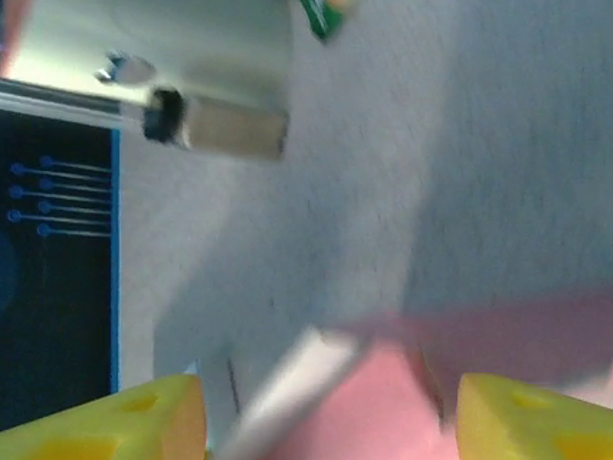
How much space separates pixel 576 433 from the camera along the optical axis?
2.83 inches

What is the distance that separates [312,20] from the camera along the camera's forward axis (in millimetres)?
434

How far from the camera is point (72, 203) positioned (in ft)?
2.822

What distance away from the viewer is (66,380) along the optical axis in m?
0.782

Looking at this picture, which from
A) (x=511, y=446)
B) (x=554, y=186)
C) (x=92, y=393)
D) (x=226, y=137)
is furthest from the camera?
(x=92, y=393)

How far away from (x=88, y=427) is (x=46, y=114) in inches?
35.16

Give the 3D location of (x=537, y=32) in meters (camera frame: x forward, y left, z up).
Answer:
(0.271, -0.115, 0.099)

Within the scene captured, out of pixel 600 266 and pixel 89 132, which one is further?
pixel 89 132

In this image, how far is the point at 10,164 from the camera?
82.4 cm

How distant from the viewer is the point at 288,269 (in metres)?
0.439

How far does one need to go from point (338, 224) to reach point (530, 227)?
0.150 metres

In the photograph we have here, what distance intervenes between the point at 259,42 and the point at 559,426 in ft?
1.378

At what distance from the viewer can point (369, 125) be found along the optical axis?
37.3 cm

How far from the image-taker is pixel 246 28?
44.1 cm

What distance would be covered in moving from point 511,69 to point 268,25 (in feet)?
0.777

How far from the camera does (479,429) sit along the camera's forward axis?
8.2 cm

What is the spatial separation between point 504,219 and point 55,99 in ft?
2.569

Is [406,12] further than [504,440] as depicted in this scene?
Yes

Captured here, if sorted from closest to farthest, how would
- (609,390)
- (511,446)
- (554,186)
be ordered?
(511,446), (609,390), (554,186)

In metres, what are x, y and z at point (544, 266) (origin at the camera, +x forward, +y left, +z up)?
(0.260, -0.111, -0.017)

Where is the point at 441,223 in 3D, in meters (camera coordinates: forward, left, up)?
(0.315, -0.075, 0.004)

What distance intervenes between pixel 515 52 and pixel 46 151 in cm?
76.8

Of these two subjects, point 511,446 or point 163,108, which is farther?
point 163,108
